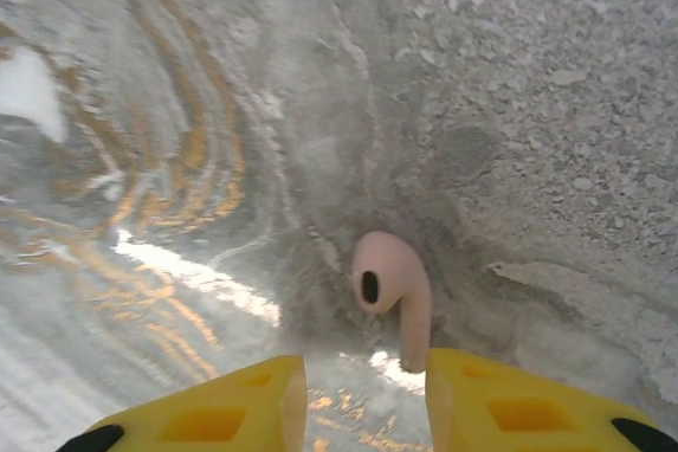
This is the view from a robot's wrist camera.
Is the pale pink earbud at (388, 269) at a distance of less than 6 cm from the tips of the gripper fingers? Yes
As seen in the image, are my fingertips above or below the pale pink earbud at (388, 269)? Below
